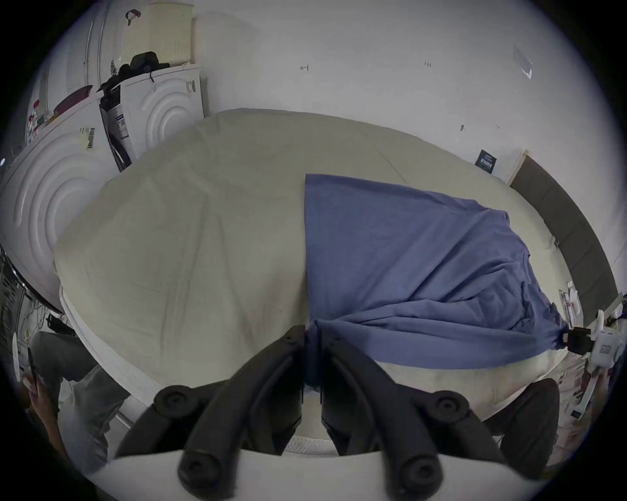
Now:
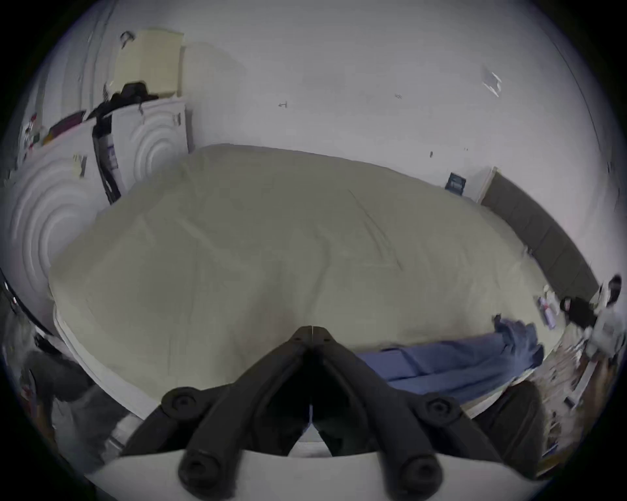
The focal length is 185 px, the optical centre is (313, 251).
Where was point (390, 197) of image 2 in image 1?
[422, 165]
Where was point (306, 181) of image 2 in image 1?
[332, 142]
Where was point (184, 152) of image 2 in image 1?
[199, 117]
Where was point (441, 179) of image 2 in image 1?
[471, 155]
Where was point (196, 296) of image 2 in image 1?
[201, 264]
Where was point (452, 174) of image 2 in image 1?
[482, 151]
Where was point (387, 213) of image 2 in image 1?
[421, 181]
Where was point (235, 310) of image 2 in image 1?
[246, 281]
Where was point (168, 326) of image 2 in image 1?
[168, 300]
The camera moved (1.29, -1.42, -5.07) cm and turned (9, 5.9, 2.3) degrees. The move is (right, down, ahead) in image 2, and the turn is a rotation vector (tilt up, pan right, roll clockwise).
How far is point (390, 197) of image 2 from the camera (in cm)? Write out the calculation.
In image 1: (422, 165)
Lens distortion: too large to triangulate
Depth ≈ 63.3 cm
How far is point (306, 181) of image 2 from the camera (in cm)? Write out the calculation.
In image 1: (332, 142)
Lens distortion: too large to triangulate
Depth ≈ 60.0 cm
